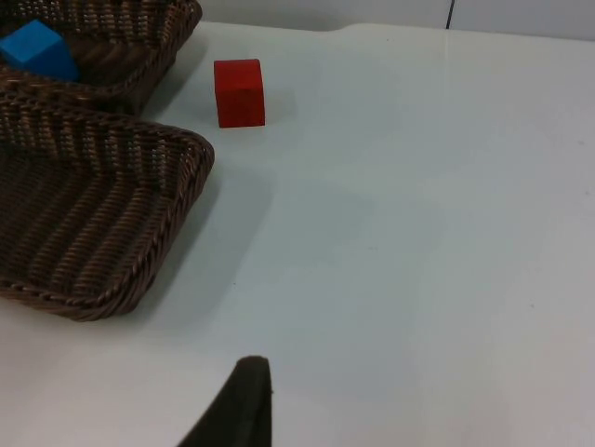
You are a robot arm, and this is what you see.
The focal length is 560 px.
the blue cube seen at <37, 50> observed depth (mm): 568
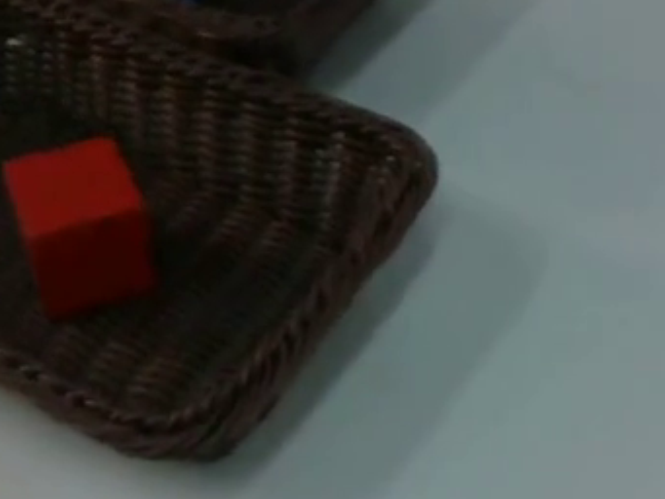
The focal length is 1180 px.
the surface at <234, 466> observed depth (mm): 467
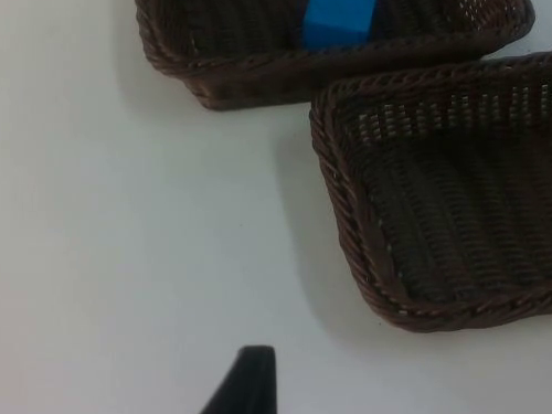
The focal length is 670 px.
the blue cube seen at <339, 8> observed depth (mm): 505
